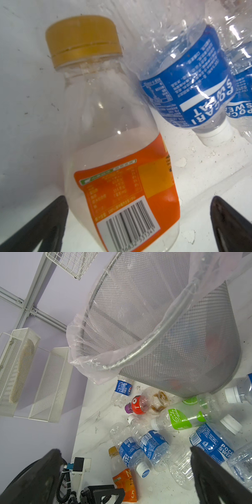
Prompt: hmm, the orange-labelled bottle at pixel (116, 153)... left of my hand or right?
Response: left

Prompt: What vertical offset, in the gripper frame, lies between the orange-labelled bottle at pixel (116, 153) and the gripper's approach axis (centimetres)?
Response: up by 3.1 cm

